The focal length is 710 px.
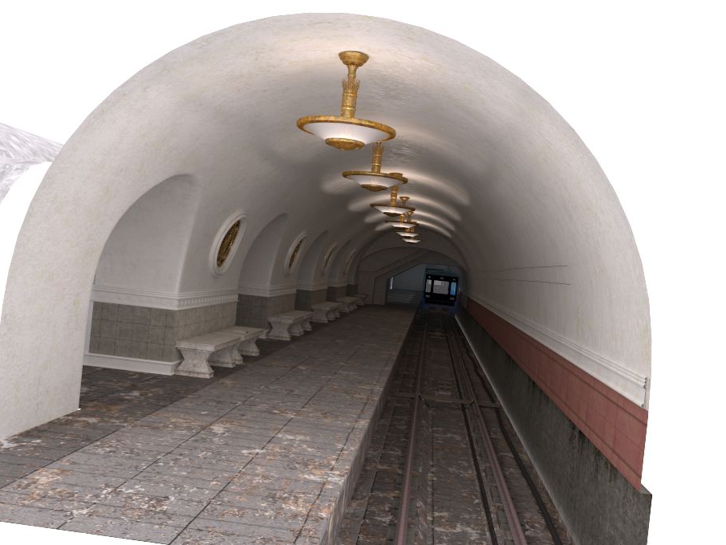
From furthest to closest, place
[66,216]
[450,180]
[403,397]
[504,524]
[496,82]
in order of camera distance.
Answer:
[403,397]
[450,180]
[504,524]
[66,216]
[496,82]

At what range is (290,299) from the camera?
1929cm

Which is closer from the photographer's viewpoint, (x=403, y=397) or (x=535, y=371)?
(x=535, y=371)

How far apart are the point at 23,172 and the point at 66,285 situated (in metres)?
2.19

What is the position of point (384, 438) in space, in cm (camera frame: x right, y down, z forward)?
(38, 288, 1229)

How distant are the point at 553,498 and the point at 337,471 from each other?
446 centimetres

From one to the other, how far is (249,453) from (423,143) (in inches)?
245

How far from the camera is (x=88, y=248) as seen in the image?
7.61m

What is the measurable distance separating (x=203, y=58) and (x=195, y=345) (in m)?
5.21

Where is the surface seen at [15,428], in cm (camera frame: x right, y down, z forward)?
(-327, 146, 671)

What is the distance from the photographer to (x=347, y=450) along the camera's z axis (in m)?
7.32

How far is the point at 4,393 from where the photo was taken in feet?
21.3

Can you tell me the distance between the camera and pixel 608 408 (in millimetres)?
6996

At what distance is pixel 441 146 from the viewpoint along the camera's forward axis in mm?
10991

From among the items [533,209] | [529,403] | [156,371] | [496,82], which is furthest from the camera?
[529,403]

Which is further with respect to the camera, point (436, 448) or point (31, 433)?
point (436, 448)

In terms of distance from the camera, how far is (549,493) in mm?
10041

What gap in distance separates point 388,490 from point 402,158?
6.44 meters

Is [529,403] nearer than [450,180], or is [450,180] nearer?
[529,403]

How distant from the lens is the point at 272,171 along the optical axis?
1175 cm

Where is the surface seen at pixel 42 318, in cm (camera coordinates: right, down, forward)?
(-313, 45, 699)

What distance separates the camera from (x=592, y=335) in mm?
7895

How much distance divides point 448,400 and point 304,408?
7.56 meters
